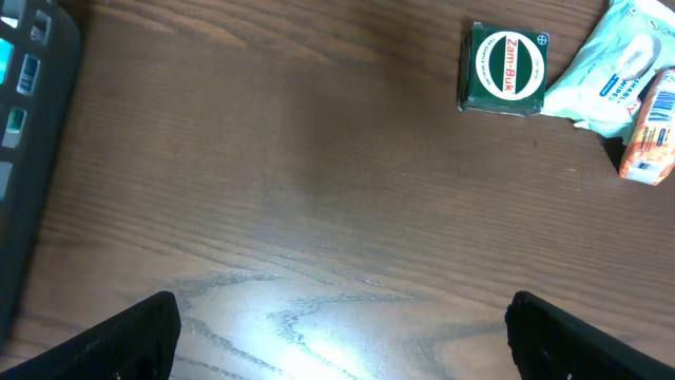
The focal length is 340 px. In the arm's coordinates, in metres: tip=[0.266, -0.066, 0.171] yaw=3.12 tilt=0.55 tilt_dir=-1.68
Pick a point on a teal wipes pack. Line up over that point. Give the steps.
Teal wipes pack: at (627, 52)
Where the gripper would land: (325, 252)
Error right in the picture ≈ 0.230 m
Error up in the picture ≈ 0.157 m
Picture right, in the arm's axes = (cos(yaw), sin(yaw)) = (cos(3.12), sin(3.12)) = (-1.000, 0.022)
Picture up, in the arm's axes = (-sin(yaw), cos(yaw)) = (-0.022, -1.000)
Move = error right × picture right + error up × picture up = 0.230 × (-1.000, 0.022) + 0.157 × (-0.022, -1.000) = (-0.233, -0.152) m
Goal = tip + move = (0.266, -0.066) + (-0.233, -0.152) = (0.033, -0.218) m
Distance to move = √((-0.233)² + (-0.152)²) = 0.278 m
Already lined up (within 0.02 m)? 0.278 ≥ 0.02, so no
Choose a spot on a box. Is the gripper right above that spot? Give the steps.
Box: at (502, 68)
Where the gripper would land: (325, 252)
Error right in the picture ≈ 0.133 m
Error up in the picture ≈ 0.143 m
Picture right, in the arm's axes = (cos(yaw), sin(yaw)) = (cos(3.12), sin(3.12)) = (-1.000, 0.022)
Picture up, in the arm's axes = (-sin(yaw), cos(yaw)) = (-0.022, -1.000)
Move = error right × picture right + error up × picture up = 0.133 × (-1.000, 0.022) + 0.143 × (-0.022, -1.000) = (-0.136, -0.140) m
Goal = tip + move = (0.266, -0.066) + (-0.136, -0.140) = (0.130, -0.206) m
Distance to move = √((-0.136)² + (-0.140)²) = 0.195 m
Lined up (within 0.02 m)? 0.195 ≥ 0.02, so no
